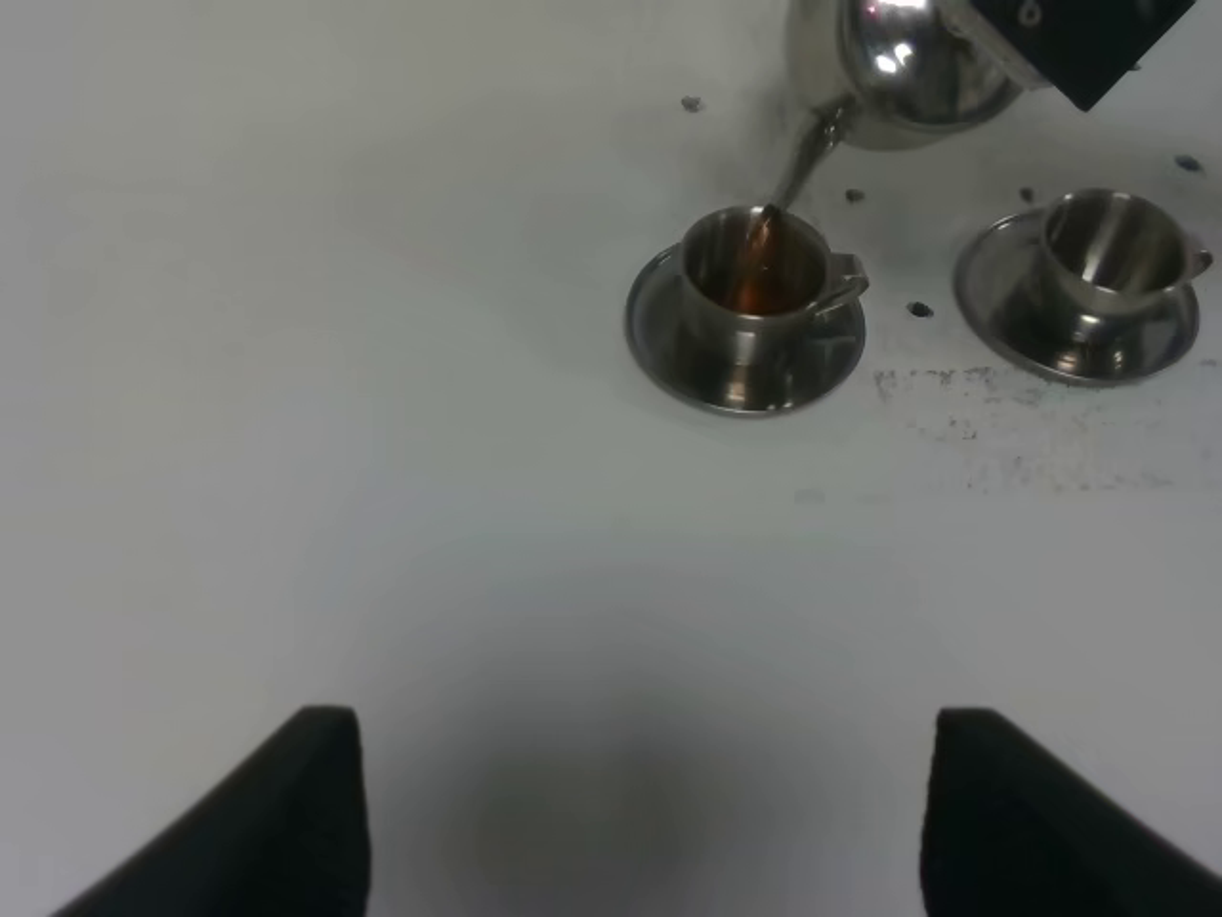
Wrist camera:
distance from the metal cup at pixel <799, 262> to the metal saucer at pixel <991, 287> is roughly 3 inches
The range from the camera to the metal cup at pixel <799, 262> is 17 inches.
